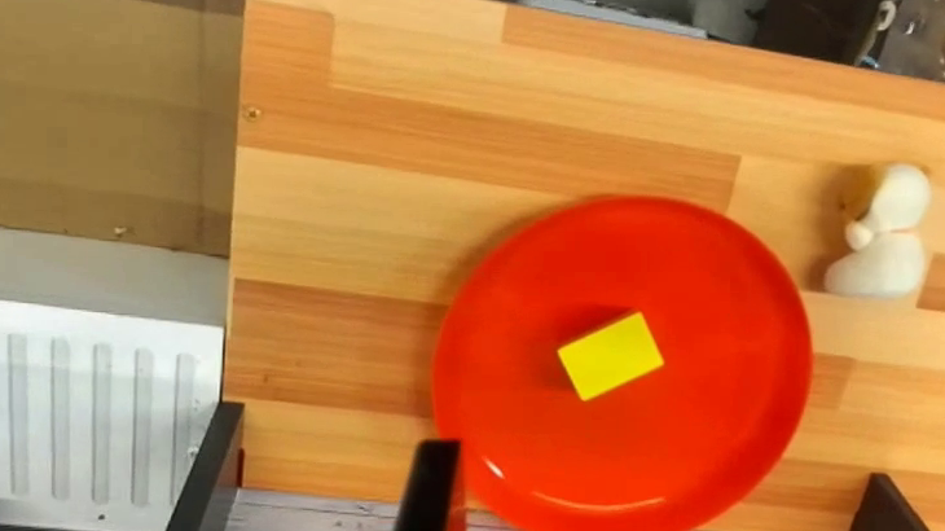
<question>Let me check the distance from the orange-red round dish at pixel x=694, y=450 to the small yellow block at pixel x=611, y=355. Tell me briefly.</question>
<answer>About 80 mm, straight-line.</answer>
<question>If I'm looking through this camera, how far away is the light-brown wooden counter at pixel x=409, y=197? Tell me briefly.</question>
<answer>I'd estimate 428 mm.</answer>
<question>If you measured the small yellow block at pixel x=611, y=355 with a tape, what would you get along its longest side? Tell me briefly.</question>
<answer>I'd say 44 mm.</answer>
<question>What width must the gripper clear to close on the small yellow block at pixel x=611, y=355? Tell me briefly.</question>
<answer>Around 30 mm across.</answer>
